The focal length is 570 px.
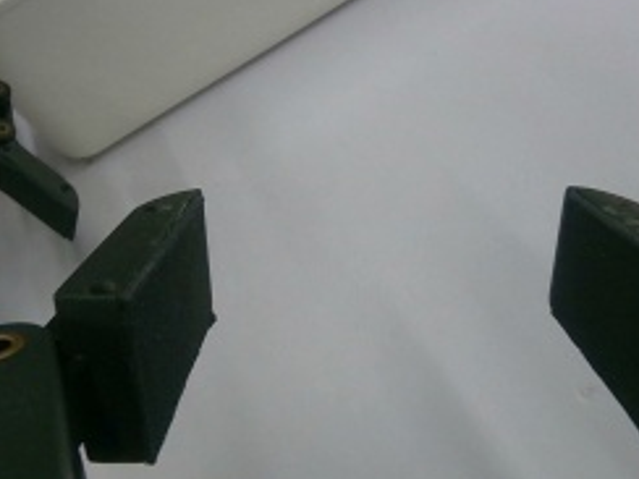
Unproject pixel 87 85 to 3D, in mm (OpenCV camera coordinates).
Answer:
(-115, -77, 286)

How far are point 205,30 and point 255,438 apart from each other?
20.8 centimetres

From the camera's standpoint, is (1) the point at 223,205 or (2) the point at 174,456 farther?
(1) the point at 223,205

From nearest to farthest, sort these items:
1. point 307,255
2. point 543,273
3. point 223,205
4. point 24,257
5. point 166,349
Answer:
point 166,349
point 543,273
point 307,255
point 223,205
point 24,257

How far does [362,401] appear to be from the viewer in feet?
0.650

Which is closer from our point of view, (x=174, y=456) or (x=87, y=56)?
(x=174, y=456)

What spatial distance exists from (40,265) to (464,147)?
214mm

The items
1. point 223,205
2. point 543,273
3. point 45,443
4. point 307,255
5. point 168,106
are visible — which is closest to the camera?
point 45,443

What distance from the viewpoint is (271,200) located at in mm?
267

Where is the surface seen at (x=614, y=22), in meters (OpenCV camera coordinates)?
(0.141, -0.104, 0.266)

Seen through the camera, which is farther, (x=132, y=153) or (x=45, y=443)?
(x=132, y=153)

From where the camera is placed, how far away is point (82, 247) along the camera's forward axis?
28.7 cm

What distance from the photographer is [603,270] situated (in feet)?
0.288

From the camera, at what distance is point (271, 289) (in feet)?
0.781

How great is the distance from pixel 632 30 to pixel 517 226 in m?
0.123

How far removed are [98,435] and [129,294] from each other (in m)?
0.021

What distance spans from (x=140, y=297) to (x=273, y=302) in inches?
6.31

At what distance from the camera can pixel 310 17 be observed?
1.068 feet

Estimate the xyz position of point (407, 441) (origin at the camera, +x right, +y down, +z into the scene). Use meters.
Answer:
(0.029, 0.066, 0.186)

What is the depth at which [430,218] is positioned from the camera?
0.233m

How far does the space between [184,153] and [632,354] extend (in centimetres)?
26.0

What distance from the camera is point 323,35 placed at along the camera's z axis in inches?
12.88

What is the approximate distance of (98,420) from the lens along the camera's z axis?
7.7 cm
